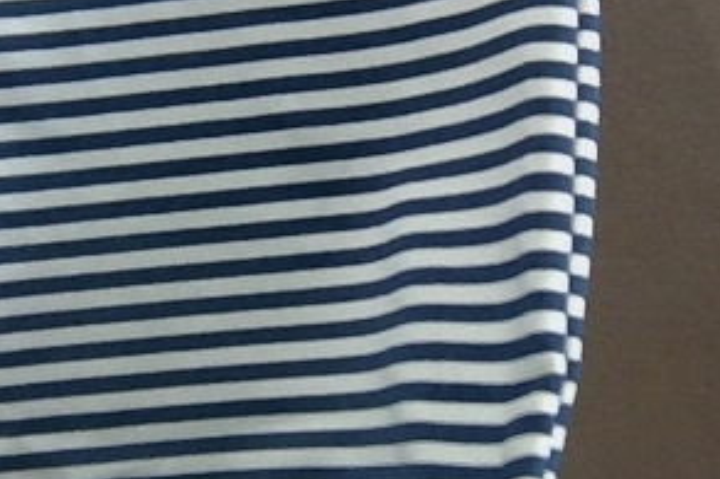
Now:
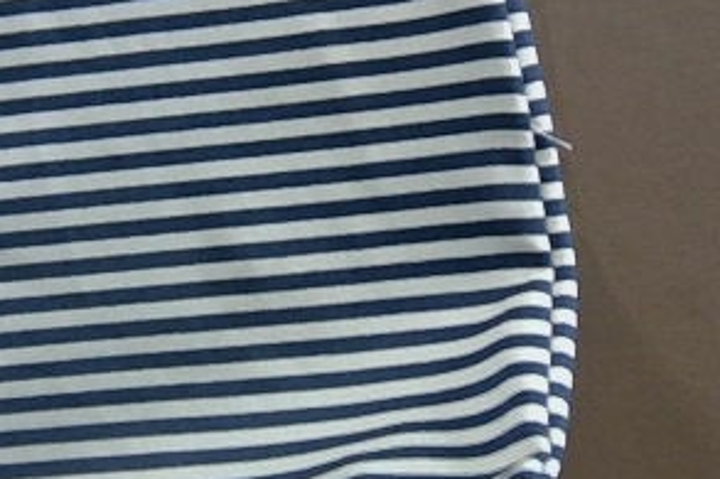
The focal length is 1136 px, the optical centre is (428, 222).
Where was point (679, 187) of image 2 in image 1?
out of view
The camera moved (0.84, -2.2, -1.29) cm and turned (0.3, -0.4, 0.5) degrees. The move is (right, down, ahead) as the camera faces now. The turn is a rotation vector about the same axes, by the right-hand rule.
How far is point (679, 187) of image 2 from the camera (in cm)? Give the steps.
Same point in image 1: out of view, so can't triangulate
Estimated depth ≈ 21.0 cm
